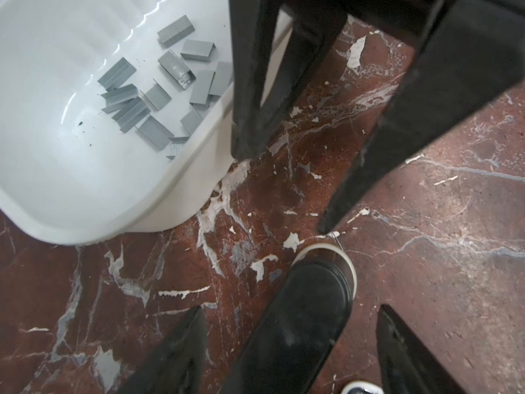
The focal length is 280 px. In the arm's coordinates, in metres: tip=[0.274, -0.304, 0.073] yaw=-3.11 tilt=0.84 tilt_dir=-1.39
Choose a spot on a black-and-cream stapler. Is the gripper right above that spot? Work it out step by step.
Black-and-cream stapler: pixel (304, 323)
Going straight down, the gripper lands at: (292, 318)
Offset right in the image ≈ 0.005 m
Offset up in the image ≈ -0.002 m
Image right, in the arm's axes = (cos(yaw), sin(yaw)) = (cos(-3.11), sin(-3.11)) = (-1.000, -0.032)
Image up, in the arm's axes = (-sin(yaw), cos(yaw)) = (0.032, -1.000)
Move = offset right × image right + offset up × image up = 0.005 × (-1.000, -0.032) + (-0.002) × (0.032, -1.000) = (-0.005, 0.002) m
New position = tip + move = (0.274, -0.304) + (-0.005, 0.002) = (0.269, -0.302) m
Distance to move = √((-0.005)² + 0.002²) = 0.005 m
Lined up (within 0.02 m)? 0.005 < 0.02, so yes
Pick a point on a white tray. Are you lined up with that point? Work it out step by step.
White tray: pixel (27, 140)
Going straight down, the gripper lands at: (292, 318)
Offset right in the image ≈ -0.173 m
Offset up in the image ≈ 0.091 m
Image right, in the arm's axes = (cos(yaw), sin(yaw)) = (cos(-3.11), sin(-3.11)) = (-1.000, -0.032)
Image up, in the arm's axes = (-sin(yaw), cos(yaw)) = (0.032, -1.000)
Move = offset right × image right + offset up × image up = -0.173 × (-1.000, -0.032) + 0.091 × (0.032, -1.000) = (0.176, -0.085) m
New position = tip + move = (0.274, -0.304) + (0.176, -0.085) = (0.450, -0.389) m
Distance to move = √(0.176² + (-0.085)²) = 0.195 m
Lined up (within 0.02 m)? 0.195 ≥ 0.02, so no
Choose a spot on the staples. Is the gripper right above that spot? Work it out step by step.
Staples: pixel (155, 98)
Going straight down, the gripper lands at: (292, 318)
Offset right in the image ≈ -0.108 m
Offset up in the image ≈ 0.129 m
Image right, in the arm's axes = (cos(yaw), sin(yaw)) = (cos(-3.11), sin(-3.11)) = (-1.000, -0.032)
Image up, in the arm's axes = (-sin(yaw), cos(yaw)) = (0.032, -1.000)
Move = offset right × image right + offset up × image up = -0.108 × (-1.000, -0.032) + 0.129 × (0.032, -1.000) = (0.112, -0.126) m
New position = tip + move = (0.274, -0.304) + (0.112, -0.126) = (0.386, -0.430) m
Distance to move = √(0.112² + (-0.126)²) = 0.169 m
Lined up (within 0.02 m)? 0.169 ≥ 0.02, so no
